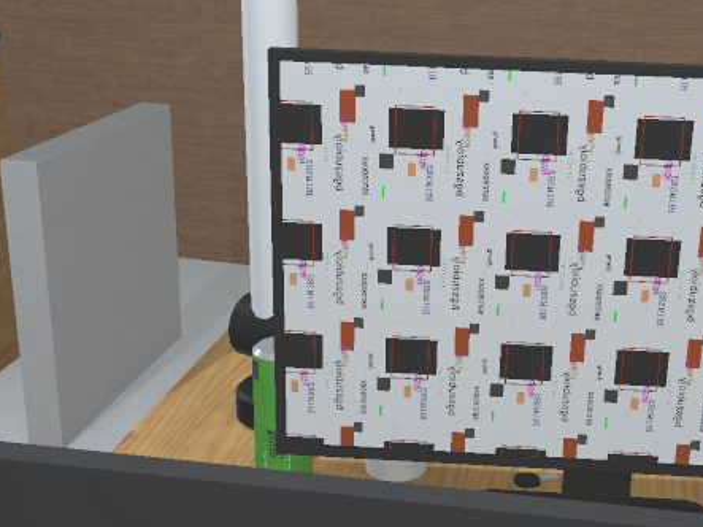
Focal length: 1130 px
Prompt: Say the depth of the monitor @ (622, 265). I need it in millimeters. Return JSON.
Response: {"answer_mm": 850}

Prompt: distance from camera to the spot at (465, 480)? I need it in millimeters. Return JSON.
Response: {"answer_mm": 1057}

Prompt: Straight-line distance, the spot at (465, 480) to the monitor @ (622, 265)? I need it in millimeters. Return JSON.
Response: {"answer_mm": 307}

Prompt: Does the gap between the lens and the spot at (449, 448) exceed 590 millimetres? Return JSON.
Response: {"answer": true}

